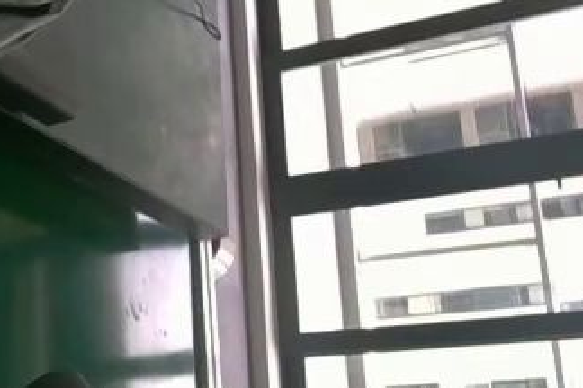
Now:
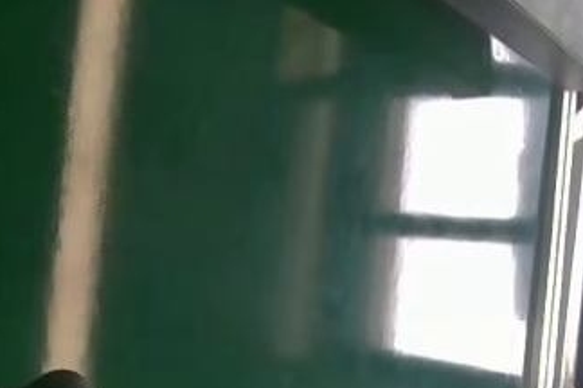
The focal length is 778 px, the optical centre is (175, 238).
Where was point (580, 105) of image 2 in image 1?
[215, 249]
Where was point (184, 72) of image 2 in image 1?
out of view
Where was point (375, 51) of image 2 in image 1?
[20, 228]
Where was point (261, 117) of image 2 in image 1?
out of view
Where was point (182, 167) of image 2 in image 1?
out of view
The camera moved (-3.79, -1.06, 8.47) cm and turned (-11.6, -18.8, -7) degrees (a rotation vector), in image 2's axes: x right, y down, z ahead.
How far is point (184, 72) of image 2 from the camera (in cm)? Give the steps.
Match in image 1: out of view, so can't triangulate
Depth ≈ 34.0 cm
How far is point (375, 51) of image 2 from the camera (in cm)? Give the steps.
Match in image 1: (20, 228)
Lens distortion: small
Without the rotation = (20, 228) rotated by (11.6, 18.8, 7) degrees = (290, 64)
Disparity in x = 290 - 375 = -85 px
Pixels from centre = 290 - 175 = 115 px
Depth = (focal length * move right - pixels from centre * move ahead) / disparity = (778 * (-3.79) - 115 * 8.47) / (-85) = (-2948.62 - 974.05) / (-85) = -3922.67 / (-85) = 46.1 cm
